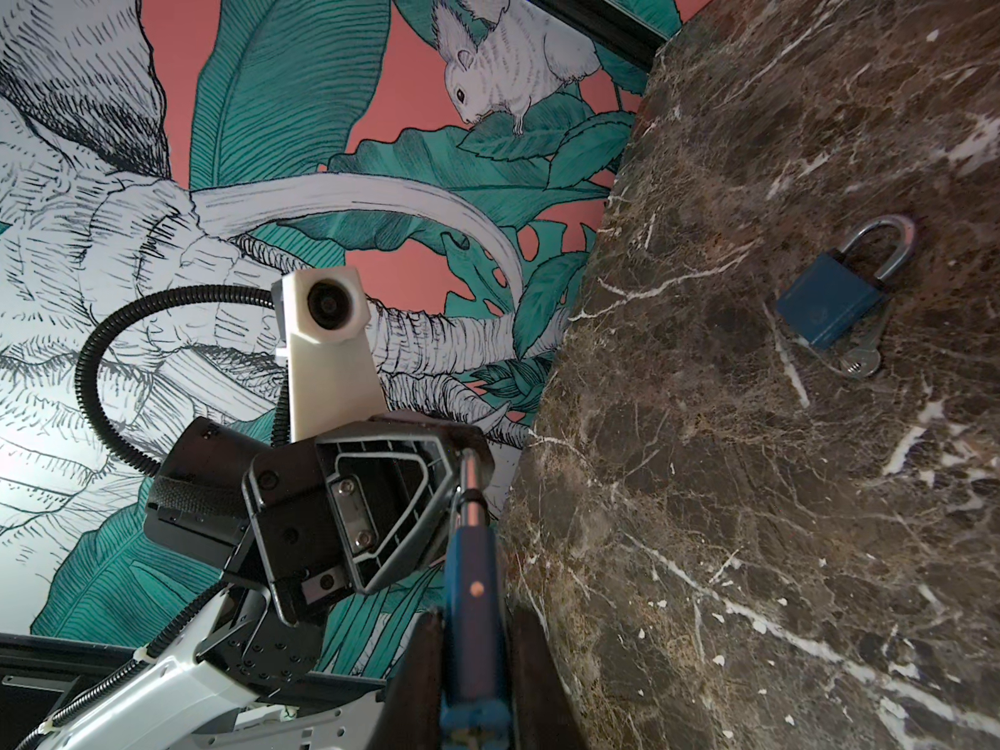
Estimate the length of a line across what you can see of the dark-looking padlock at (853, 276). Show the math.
Real size ≈ 3.5 cm
Edge pixels: (835, 255), (877, 302)
Size in pixels = √((877 - 835)² + (302 - 255)²) = 63 px
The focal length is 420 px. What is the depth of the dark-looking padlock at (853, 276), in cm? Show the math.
Depth = focal length · real size / size in pixels = 420 · 3.5 / 63 = 23.3 cm
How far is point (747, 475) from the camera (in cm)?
28.1
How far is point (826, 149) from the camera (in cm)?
29.1
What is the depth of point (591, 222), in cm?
64.7
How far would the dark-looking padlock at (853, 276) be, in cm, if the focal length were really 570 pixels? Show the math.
Depth = focal length · real size / size in pixels = 570 · 3.5 / 63 = 31.7 cm
